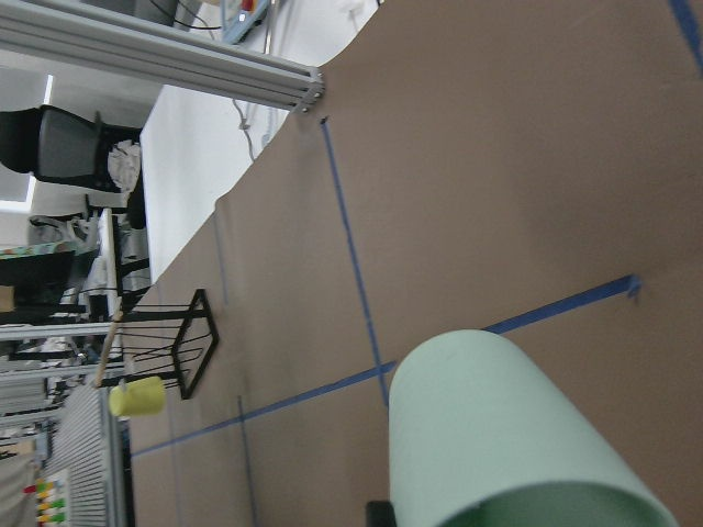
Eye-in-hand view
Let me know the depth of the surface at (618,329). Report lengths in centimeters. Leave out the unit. 37.0
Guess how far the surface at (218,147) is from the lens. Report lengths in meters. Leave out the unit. 1.004
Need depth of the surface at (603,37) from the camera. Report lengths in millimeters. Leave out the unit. 380
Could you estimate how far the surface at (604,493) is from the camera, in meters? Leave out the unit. 0.157
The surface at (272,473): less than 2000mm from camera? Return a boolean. True
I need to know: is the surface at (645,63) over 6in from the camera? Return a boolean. True
